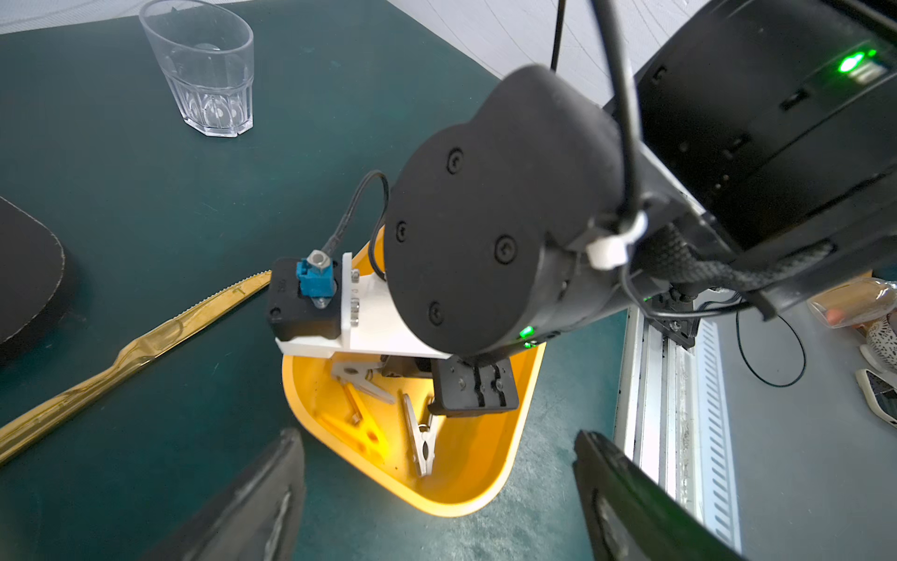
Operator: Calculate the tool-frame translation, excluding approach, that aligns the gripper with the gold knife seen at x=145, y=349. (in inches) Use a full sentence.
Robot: Aligning the claw with the gold knife seen at x=145, y=349 in the tool frame takes 8.0 inches to the left and 2.1 inches down.
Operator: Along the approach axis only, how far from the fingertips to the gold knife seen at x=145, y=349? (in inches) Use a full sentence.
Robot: Counting only the direction the gripper points, the gold knife seen at x=145, y=349 is ahead of the jaw tips by 4.2 inches.
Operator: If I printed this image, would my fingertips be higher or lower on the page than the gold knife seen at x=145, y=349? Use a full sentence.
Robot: In the image, the fingertips appear lower than the gold knife seen at x=145, y=349.
